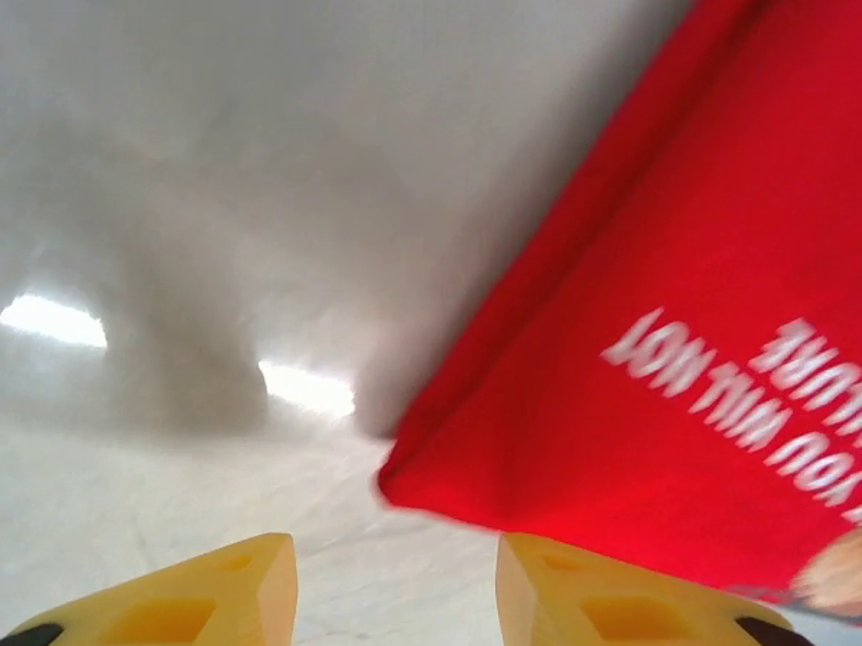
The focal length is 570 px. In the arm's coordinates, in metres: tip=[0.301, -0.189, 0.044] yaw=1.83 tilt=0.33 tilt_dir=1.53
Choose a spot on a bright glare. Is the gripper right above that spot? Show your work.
Bright glare: pixel (29, 314)
Where the gripper would land: (354, 461)
Gap right in the image ≈ -0.046 m
Gap up in the image ≈ 0.040 m
Image right, in the arm's axes = (cos(yaw), sin(yaw)) = (cos(1.83), sin(1.83)) = (-0.256, 0.967)
Image up, in the arm's axes = (-sin(yaw), cos(yaw)) = (-0.967, -0.256)
Move = gap right × image right + gap up × image up = -0.046 × (-0.256, 0.967) + 0.040 × (-0.967, -0.256) = (-0.027, -0.055) m
Target = tip + move = (0.301, -0.189) + (-0.027, -0.055) = (0.274, -0.244) m
Distance to move = √((-0.027)² + (-0.055)²) = 0.061 m
Lined up (within 0.02 m)? 0.061 ≥ 0.02, so no
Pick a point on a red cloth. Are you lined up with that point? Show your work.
Red cloth: pixel (686, 448)
Where the gripper would land: (354, 461)
Gap right in the image ≈ 0.062 m
Gap up in the image ≈ 0.003 m
Image right, in the arm's axes = (cos(yaw), sin(yaw)) = (cos(1.83), sin(1.83)) = (-0.256, 0.967)
Image up, in the arm's axes = (-sin(yaw), cos(yaw)) = (-0.967, -0.256)
Move = gap right × image right + gap up × image up = 0.062 × (-0.256, 0.967) + 0.003 × (-0.967, -0.256) = (-0.019, 0.059) m
Target = tip + move = (0.301, -0.189) + (-0.019, 0.059) = (0.282, -0.130) m
Distance to move = √((-0.019)² + 0.059²) = 0.062 m
Lined up (within 0.02 m)? 0.062 ≥ 0.02, so no
